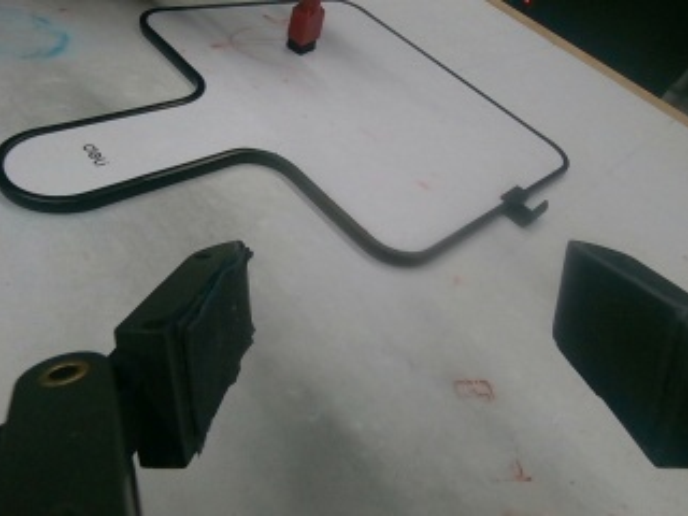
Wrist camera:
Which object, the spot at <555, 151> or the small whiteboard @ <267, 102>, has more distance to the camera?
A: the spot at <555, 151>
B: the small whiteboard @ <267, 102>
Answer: A
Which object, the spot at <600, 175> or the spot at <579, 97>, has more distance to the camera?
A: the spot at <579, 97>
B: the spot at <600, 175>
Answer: A
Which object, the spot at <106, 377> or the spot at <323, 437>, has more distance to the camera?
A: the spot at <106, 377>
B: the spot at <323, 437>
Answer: B
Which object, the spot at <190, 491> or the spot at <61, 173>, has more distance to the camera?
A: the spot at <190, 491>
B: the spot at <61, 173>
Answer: B
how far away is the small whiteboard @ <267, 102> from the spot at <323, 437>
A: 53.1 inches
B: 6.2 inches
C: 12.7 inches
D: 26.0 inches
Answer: B
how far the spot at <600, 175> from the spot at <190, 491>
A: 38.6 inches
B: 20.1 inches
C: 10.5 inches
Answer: C
